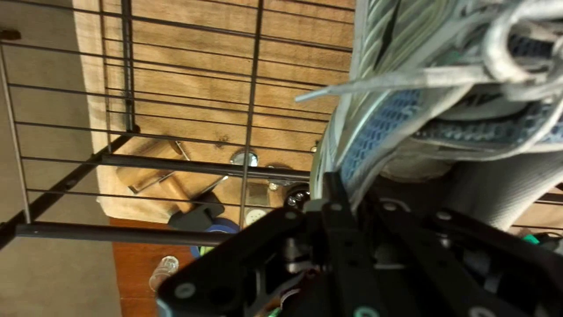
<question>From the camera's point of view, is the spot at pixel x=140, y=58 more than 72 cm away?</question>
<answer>No.</answer>
